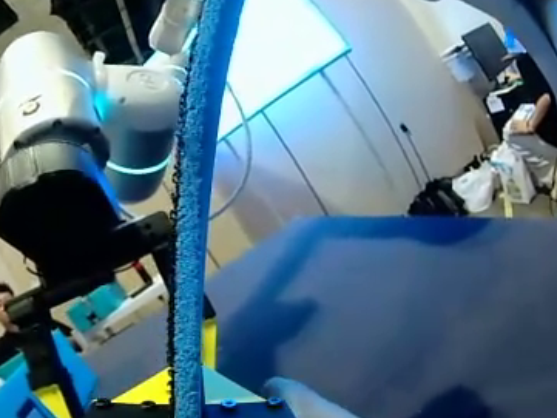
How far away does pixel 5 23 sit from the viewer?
8.171ft

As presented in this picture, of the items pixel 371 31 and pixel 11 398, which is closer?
pixel 11 398

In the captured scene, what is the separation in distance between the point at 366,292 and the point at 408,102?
7.717 feet

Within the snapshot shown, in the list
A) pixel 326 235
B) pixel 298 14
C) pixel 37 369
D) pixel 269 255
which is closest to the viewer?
pixel 37 369

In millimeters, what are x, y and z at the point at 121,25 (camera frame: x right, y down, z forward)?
(-2179, -2932, 4041)

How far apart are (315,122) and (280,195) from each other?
561 millimetres

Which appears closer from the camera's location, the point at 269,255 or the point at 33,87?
the point at 33,87

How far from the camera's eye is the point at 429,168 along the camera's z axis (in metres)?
2.38

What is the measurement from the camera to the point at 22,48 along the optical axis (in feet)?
0.72

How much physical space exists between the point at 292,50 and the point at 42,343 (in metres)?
1.67

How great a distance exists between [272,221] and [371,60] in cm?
145.4

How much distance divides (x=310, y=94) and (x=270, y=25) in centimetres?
70.6

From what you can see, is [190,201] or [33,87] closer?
[190,201]

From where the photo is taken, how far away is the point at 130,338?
712 millimetres

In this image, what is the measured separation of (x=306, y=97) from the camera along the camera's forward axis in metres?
2.17

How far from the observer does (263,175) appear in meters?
2.16

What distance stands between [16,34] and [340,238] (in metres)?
4.62

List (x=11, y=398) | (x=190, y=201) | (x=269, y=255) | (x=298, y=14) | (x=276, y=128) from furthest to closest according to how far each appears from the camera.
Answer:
(x=276, y=128)
(x=298, y=14)
(x=269, y=255)
(x=11, y=398)
(x=190, y=201)

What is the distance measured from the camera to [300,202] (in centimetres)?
221.3

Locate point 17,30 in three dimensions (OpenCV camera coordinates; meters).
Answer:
(-3.062, -2.490, 2.720)

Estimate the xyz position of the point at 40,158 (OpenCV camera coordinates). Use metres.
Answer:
(-0.114, -0.029, 0.128)

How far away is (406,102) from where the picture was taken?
7.643 ft

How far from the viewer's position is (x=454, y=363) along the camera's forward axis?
0.20 meters
